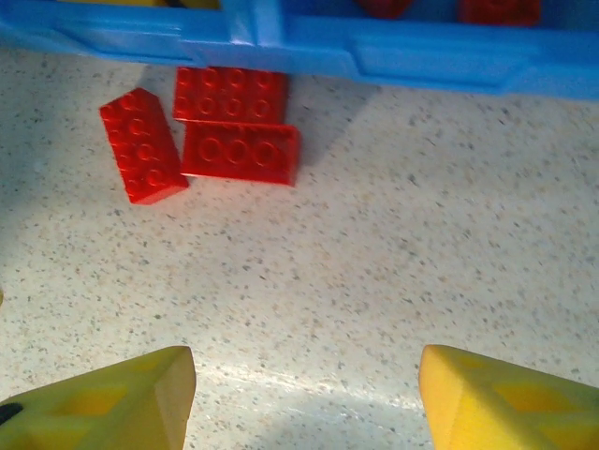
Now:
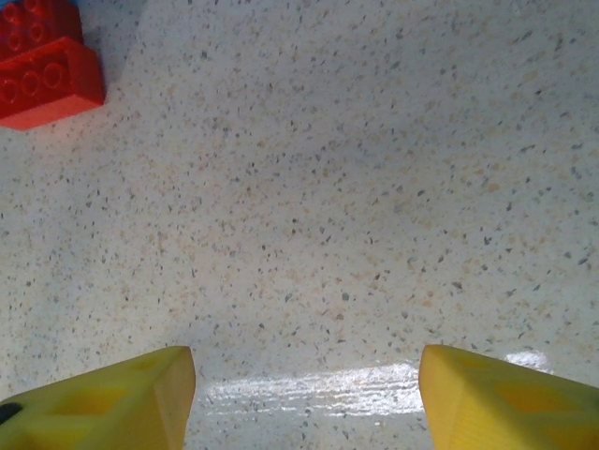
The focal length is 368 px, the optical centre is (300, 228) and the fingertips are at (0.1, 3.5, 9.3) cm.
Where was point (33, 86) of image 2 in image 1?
[238, 155]
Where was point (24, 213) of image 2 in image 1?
[171, 250]
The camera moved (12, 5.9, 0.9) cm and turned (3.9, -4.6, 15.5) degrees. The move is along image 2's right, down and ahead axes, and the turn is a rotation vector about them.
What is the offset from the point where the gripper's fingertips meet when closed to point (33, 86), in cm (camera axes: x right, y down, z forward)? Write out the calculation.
Match in image 1: (238, 155)
Lens distortion: small
With the camera's turn undone = (238, 155) rotated by (-3.9, 4.6, -15.5) degrees = (255, 196)
Disparity in x = 255 − 33 = 222 px
Pixels from centre = 255 − 300 = -45 px
Depth = (focal length × move right − pixels from centre × move ahead) ÷ disparity = (368 × 12 − (-45) × 0.9) ÷ 222 = (4416 − (-40.5)) ÷ 222 = 4456.5 ÷ 222 = 20.1 cm
Right of the camera ≈ -14.8 cm
Down from the camera ≈ -7.9 cm
Offset = (right, down, depth) − fingertips = (-14.8, -7.9, 20.1) − (0.1, 3.5, 9.3) = (-14.9, -11.4, 10.8) cm
Between the fingers? no
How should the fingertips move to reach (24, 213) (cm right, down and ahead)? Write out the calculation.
Match in image 1: (171, 250)
Lens distortion: small
With the camera's turn undone = (171, 250) rotated by (-3.9, 4.6, -15.5) degrees = (216, 304)
Disparity in x = 216 − 24 = 192 px
Pixels from centre = 216 − 300 = -84 px
Depth = (focal length × move right − pixels from centre × move ahead) ÷ disparity = (368 × 12 − (-84) × 0.9) ÷ 192 = (4416 − (-75.6)) ÷ 192 = 4491.6 ÷ 192 = 23.4 cm
Right of the camera ≈ -17.8 cm
Down from the camera ≈ -1.0 cm
Offset = (right, down, depth) − fingertips = (-17.8, -1.0, 23.4) − (0.1, 3.5, 9.3) = (-17.9, -4.5, 14.1) cm
Between the fingers? no
